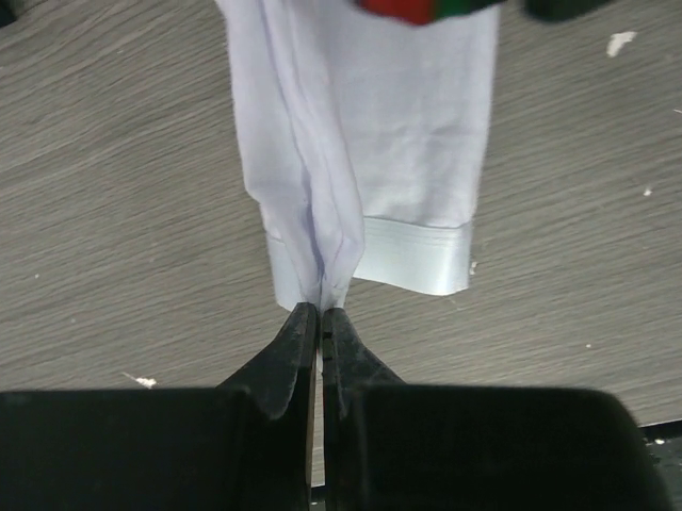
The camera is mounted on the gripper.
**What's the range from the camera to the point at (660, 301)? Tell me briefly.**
Approximately 21.8 cm.

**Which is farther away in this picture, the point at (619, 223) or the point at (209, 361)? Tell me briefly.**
Probably the point at (209, 361).

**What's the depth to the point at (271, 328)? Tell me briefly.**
Maybe 23.9 cm.

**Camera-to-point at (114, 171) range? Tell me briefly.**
Close to 21.3 cm.

